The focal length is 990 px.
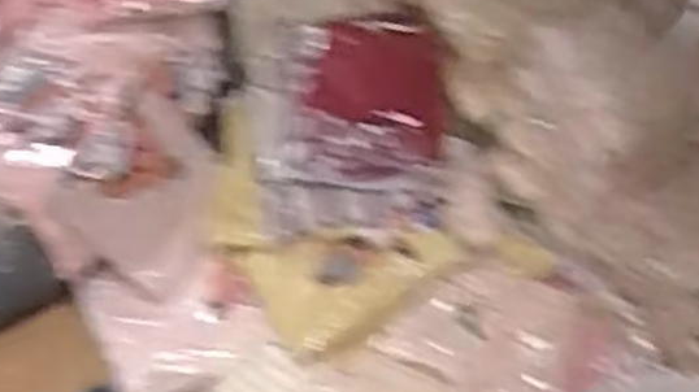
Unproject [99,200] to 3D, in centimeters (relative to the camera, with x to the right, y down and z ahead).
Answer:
(-36.6, 0.7, 145.5)

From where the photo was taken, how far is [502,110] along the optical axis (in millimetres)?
1605

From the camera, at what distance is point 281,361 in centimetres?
141.4

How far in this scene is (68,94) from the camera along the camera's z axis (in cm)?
150.1

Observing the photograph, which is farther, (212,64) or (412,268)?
(212,64)

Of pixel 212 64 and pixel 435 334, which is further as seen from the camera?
pixel 212 64

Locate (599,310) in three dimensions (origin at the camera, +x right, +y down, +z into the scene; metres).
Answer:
(0.361, 0.166, 1.433)

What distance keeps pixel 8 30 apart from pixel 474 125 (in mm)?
780

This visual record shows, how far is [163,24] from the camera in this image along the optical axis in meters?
1.601

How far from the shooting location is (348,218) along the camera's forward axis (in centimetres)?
150.7

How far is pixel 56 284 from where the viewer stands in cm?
152.8

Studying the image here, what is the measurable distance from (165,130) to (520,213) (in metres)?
0.569

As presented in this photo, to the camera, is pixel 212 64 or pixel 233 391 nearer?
pixel 233 391

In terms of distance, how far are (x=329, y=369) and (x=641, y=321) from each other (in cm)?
44.4

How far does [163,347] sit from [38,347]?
7.62 inches

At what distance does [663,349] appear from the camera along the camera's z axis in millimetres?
1361

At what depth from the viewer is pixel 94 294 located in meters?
1.585

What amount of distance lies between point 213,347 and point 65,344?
0.778 feet

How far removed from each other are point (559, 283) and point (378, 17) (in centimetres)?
60.2

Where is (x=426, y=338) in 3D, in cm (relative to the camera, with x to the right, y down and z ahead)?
(10.8, 19.9, 138.6)

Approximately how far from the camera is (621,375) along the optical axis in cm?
136.2
